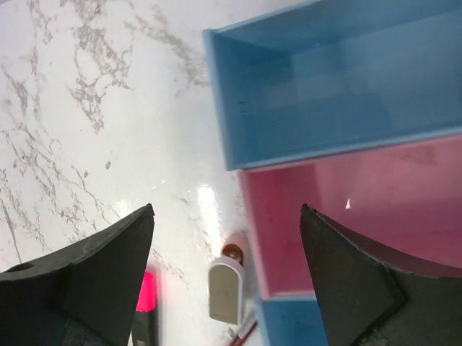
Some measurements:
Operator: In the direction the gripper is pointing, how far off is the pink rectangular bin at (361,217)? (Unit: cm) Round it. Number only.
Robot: 3
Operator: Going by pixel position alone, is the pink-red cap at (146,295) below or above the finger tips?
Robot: below
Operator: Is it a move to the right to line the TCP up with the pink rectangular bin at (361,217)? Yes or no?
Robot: yes
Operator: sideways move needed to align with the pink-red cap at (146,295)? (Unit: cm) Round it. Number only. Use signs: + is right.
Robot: -8
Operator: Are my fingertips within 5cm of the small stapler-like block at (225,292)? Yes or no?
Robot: no
